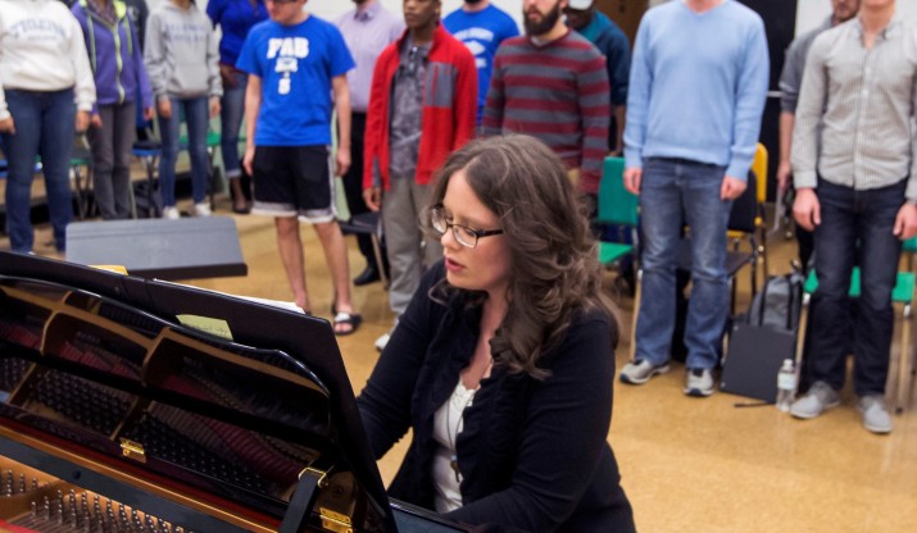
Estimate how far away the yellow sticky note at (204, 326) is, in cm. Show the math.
Opposite edges: (176, 316), (231, 333)
Actual size ≈ 7.5 cm
Apparent size = √((231 - 176)² + (333 - 316)²) = 58 px
Focal length ≈ 1000 px
Distance = focal length × actual size / apparent size = 1000 × 7.5 / 58 = 129.3 cm
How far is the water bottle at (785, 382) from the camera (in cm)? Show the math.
Opposite edges: (788, 358), (785, 412)
Actual size ≈ 20.4 cm
Apparent size = √((788 - 785)² + (412 - 358)²) = 54 px
Distance = focal length × actual size / apparent size = 1000 × 20.4 / 54 = 377.8 cm
